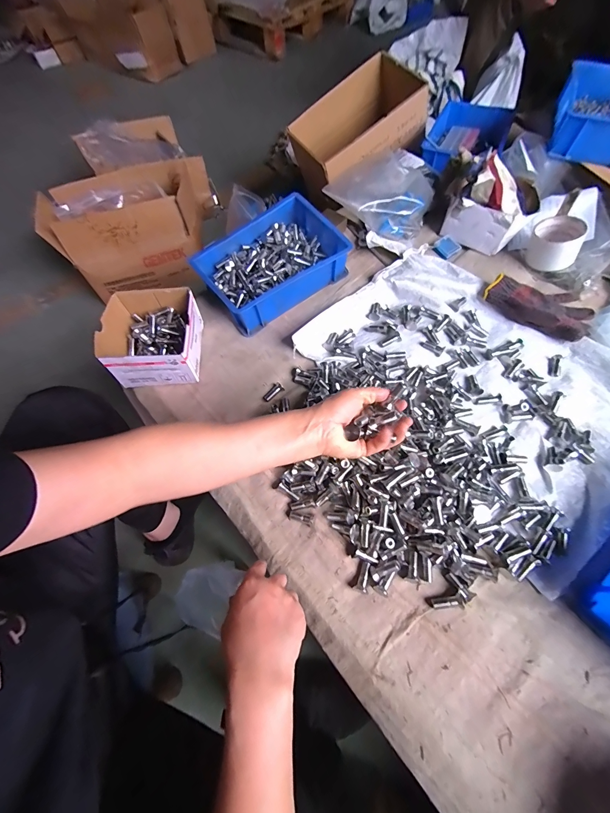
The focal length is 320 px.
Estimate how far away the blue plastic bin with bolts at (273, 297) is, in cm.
60.9
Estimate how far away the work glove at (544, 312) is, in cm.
57.3
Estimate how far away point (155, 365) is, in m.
0.513
